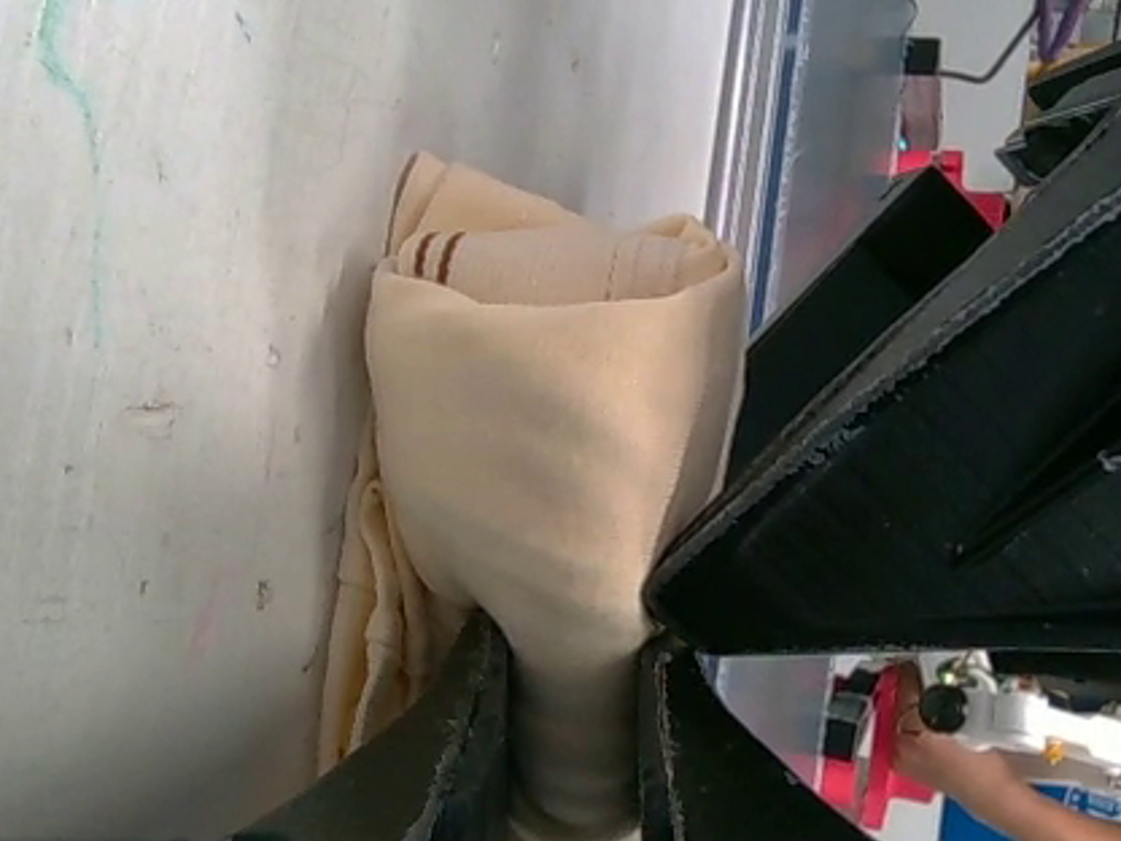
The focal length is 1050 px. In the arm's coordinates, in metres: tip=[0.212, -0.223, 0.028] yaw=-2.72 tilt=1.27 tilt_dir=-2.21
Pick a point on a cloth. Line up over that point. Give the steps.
Cloth: pixel (556, 357)
Spot straight below the gripper: (409, 602)
Gap right in the image ≈ -0.014 m, ignoring height (the point only appears right of the landing spot because of the viewpoint)
Gap up in the image ≈ 0.044 m
Image right, in the arm's axes = (cos(yaw), sin(yaw)) = (cos(-2.72), sin(-2.72)) = (-0.912, -0.409)
Image up, in the arm's axes = (-sin(yaw), cos(yaw)) = (0.409, -0.912)
Move = gap right × image right + gap up × image up = -0.014 × (-0.912, -0.409) + 0.044 × (0.409, -0.912) = (0.031, -0.034) m
Goal = tip + move = (0.212, -0.223) + (0.031, -0.034) = (0.243, -0.257) m
Distance to move = √(0.031² + (-0.034)²) = 0.046 m
Lined up before the move (within 0.02 m)? 0.046 ≥ 0.02, so no
